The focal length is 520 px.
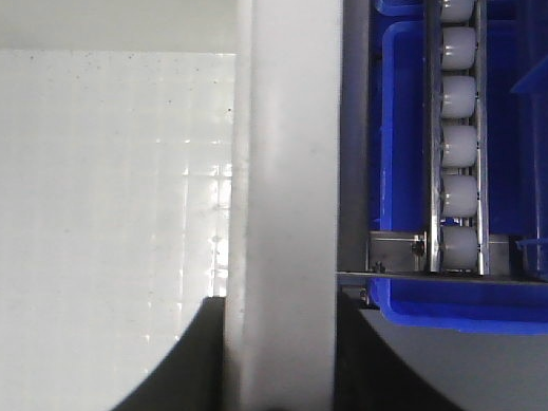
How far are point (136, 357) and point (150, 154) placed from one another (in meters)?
0.12

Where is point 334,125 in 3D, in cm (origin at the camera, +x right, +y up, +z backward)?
(1.0, 1.3, -8.6)

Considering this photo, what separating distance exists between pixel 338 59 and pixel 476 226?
0.32 meters

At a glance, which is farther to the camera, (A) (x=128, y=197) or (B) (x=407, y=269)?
(B) (x=407, y=269)

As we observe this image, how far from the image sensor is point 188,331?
0.10 metres

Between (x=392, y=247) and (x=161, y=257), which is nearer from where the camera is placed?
(x=161, y=257)

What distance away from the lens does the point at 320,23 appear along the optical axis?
0.09 meters

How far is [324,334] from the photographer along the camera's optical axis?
0.280 ft

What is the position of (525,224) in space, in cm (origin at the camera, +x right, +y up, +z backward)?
(16.5, -1.2, -34.7)

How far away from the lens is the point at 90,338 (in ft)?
0.99

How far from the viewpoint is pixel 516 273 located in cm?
36.7

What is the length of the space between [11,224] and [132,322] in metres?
0.09

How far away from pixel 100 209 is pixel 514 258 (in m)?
0.28

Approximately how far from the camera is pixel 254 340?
0.08 meters

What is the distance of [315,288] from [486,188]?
0.33m

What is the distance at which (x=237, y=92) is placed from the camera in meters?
0.09

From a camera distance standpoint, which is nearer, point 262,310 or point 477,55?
point 262,310

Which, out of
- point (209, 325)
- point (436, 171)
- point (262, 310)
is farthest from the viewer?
point (436, 171)

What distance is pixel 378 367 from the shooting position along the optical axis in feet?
0.29

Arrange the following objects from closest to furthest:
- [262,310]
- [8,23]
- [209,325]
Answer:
[262,310] → [209,325] → [8,23]

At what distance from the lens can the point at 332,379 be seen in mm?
85

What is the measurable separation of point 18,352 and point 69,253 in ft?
0.21

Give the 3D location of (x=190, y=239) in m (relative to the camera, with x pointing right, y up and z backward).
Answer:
(-0.047, -0.019, -0.297)
